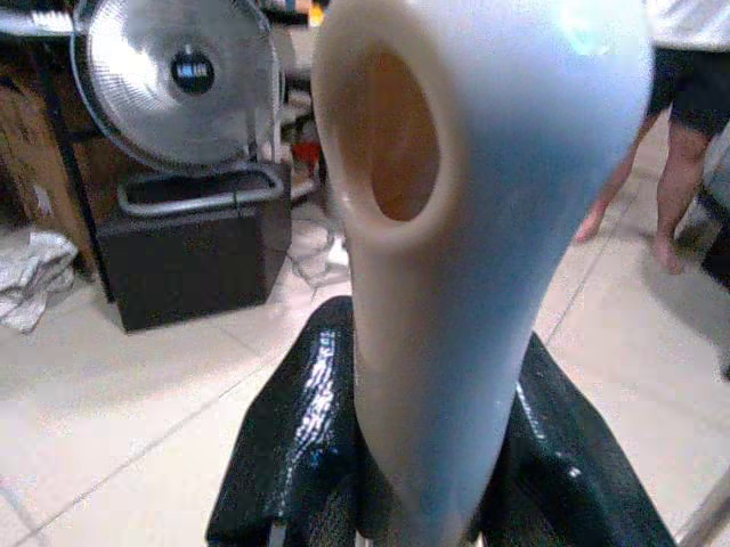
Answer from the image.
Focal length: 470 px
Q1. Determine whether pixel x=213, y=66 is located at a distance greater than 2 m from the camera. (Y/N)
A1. N.

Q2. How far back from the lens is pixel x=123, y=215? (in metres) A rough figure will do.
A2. 0.98 m.

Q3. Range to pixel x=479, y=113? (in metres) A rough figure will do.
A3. 0.05 m.

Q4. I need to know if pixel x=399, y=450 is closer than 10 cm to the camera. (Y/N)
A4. Y.

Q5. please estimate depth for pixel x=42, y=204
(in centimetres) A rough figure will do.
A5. 124 cm.

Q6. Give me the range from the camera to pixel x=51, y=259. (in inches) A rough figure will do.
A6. 45 in.

